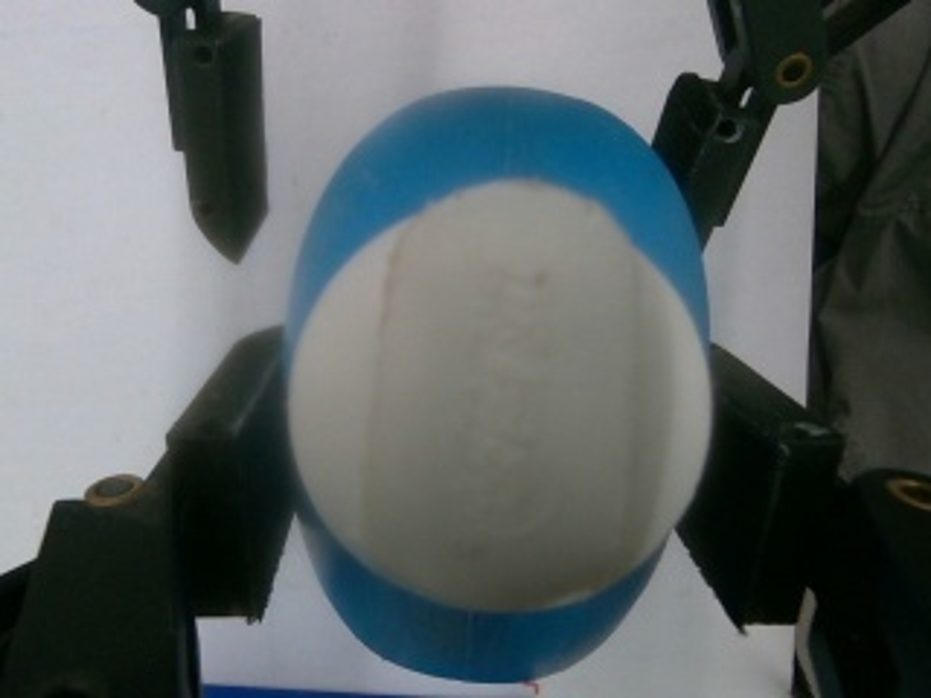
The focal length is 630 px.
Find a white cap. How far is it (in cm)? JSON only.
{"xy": [498, 394], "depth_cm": 6.5}
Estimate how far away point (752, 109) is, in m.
0.109
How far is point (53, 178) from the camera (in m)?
0.355
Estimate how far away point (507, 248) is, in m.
0.063
